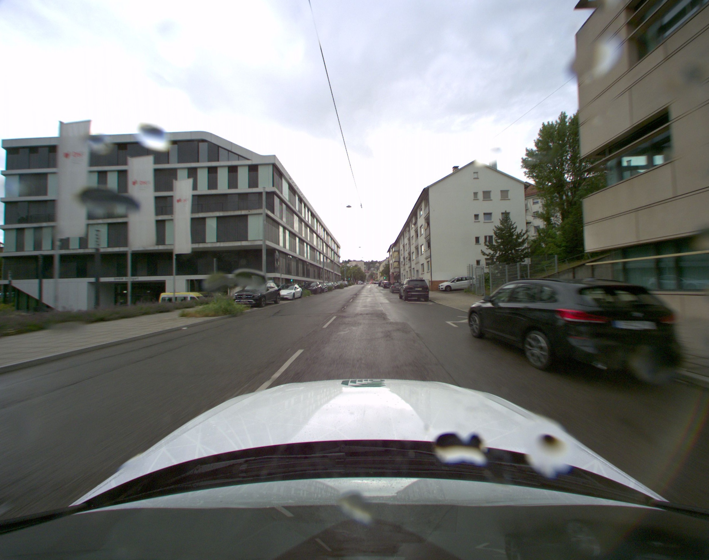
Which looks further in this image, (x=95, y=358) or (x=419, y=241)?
(x=419, y=241)

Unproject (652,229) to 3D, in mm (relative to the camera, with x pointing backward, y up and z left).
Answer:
(-9091, 1662, -10043)

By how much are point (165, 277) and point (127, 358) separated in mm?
33484

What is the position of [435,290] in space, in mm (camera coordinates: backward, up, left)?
(-32390, -1442, -9287)

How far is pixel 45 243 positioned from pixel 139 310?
3675 cm

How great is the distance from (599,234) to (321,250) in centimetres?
5604

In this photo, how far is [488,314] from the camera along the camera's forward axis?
6549 mm

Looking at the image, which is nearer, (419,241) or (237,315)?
(237,315)

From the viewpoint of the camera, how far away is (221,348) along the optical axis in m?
7.00

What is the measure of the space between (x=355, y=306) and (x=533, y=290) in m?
13.5

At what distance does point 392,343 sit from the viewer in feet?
23.2

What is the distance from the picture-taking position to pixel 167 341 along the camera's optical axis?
27.0 ft

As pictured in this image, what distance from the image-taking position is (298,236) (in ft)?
146

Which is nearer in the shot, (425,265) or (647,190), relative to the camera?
(647,190)

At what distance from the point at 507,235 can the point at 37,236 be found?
186ft

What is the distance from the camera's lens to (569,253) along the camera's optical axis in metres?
25.1

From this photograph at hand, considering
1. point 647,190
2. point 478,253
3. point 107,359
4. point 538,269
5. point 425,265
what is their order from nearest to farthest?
point 107,359, point 647,190, point 538,269, point 478,253, point 425,265

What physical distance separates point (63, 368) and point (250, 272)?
95.5 ft

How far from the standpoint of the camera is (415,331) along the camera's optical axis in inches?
341

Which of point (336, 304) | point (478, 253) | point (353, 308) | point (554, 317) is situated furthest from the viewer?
point (478, 253)

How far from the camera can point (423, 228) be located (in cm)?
3524

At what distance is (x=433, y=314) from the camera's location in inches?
515

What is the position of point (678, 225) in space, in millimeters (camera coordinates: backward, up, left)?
(-8313, 1649, -9992)
